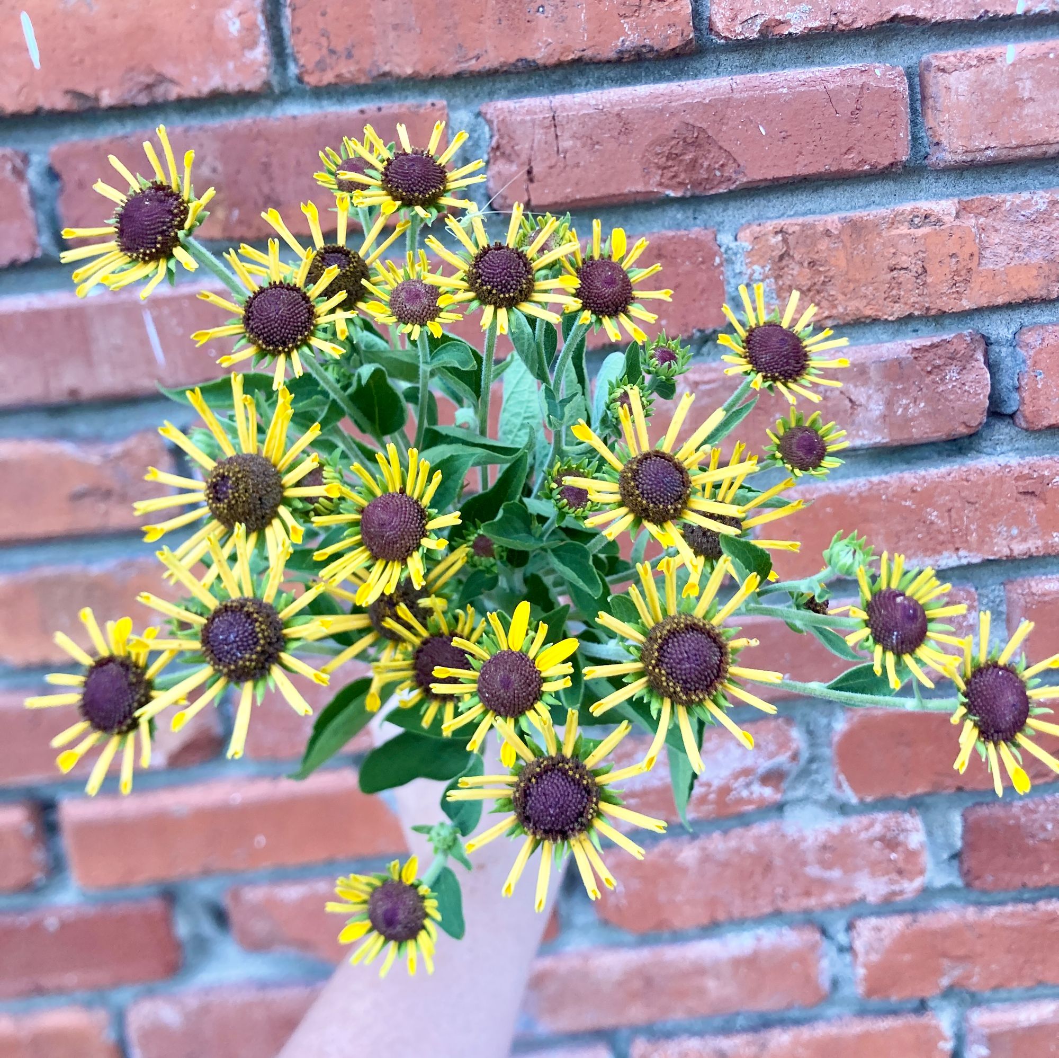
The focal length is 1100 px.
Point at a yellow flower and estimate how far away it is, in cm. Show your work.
Position in the image: (558, 805)
Endpoints: (499, 728), (640, 858)
Size in pixels = sqrt((640 - 499)**2 + (858 - 728)**2) = 192 px
True size ~ 5.6 cm
Distance from the camera = focal length * true size / size in pixels = 1100 * 5.6 / 192 = 32.1 cm
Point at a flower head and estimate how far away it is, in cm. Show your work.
Position in the image: (142, 225)
Endpoints: (82, 295), (193, 151)
Size in pixels = sqrt((193 - 82)**2 + (295 - 151)**2) = 182 px
True size ~ 5.4 cm
Distance from the camera = focal length * true size / size in pixels = 1100 * 5.4 / 182 = 32.6 cm
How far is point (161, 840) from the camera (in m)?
0.57
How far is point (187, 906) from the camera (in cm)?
58.4
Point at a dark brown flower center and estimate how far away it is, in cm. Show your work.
Position in the image: (685, 658)
Endpoints: (666, 617), (703, 701)
Size in pixels = sqrt((703 - 666)**2 + (701 - 617)**2) = 92 px
True size ~ 2.6 cm
Distance from the camera = focal length * true size / size in pixels = 1100 * 2.6 / 92 = 31.1 cm
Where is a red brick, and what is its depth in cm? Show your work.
Position in the image: (698, 135)
Endpoints: (491, 157), (907, 113)
Size in pixels = sqrt((907 - 491)**2 + (157 - 113)**2) = 418 px
True size ~ 18.1 cm
Distance from the camera = focal length * true size / size in pixels = 1100 * 18.1 / 418 = 47.6 cm
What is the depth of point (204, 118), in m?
0.48
